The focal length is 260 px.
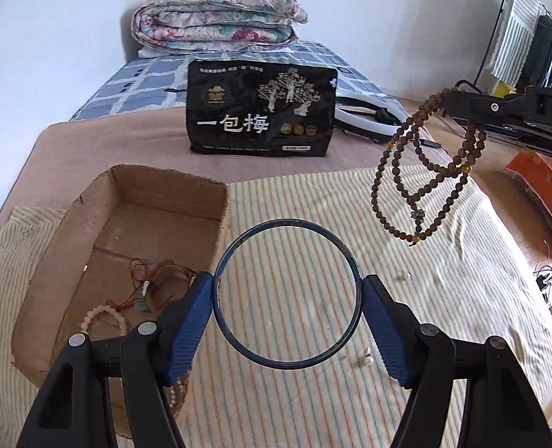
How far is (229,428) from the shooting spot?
6.77 inches

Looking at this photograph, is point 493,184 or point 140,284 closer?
point 140,284

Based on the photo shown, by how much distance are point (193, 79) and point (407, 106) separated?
1777 millimetres

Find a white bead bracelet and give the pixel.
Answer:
(105,317)

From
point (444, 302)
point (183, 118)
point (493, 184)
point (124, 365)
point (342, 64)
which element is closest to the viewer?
point (124, 365)

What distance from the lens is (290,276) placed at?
278 millimetres

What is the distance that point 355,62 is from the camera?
1455mm

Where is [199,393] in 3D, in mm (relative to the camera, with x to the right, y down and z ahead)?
(-70, 154, 189)

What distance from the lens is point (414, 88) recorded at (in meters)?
1.647

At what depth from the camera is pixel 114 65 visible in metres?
0.713

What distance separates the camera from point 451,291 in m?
0.280

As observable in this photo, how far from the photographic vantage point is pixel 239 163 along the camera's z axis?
1.294 feet

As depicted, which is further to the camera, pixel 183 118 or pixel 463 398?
pixel 183 118

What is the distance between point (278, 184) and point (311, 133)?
0.105 meters

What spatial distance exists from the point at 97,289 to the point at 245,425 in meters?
0.205

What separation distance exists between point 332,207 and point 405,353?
29.6 cm

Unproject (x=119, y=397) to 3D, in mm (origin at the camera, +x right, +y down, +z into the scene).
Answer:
(-144, 161, 164)

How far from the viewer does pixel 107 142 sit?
1.319 ft
